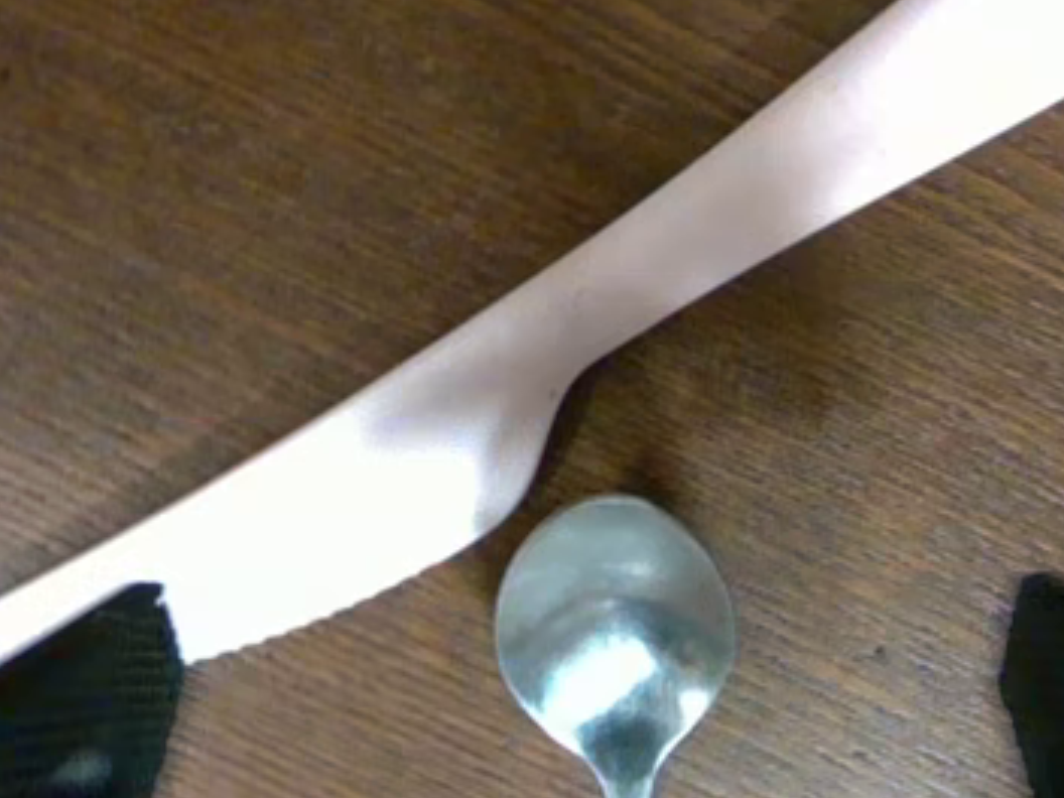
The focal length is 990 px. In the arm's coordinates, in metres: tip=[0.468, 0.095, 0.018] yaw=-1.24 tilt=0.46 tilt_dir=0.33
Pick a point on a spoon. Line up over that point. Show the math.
Spoon: at (612, 606)
Going straight down, the gripper lands at: (592, 592)
Offset right in the image ≈ 0.002 m
Offset up in the image ≈ -0.002 m
Image right, in the arm's axes = (cos(yaw), sin(yaw)) = (cos(-1.24), sin(-1.24)) = (0.325, -0.946)
Image up, in the arm's axes = (-sin(yaw), cos(yaw)) = (0.946, 0.325)
Move = offset right × image right + offset up × image up = 0.002 × (0.325, -0.946) + (-0.002) × (0.946, 0.325) = (-0.001, -0.003) m
Goal = tip + move = (0.468, 0.095) + (-0.001, -0.003) = (0.467, 0.092) m
Distance to move = √((-0.001)² + (-0.003)²) = 0.003 m
Lined up before moving (within 0.02 m)? 0.003 < 0.02, so yes
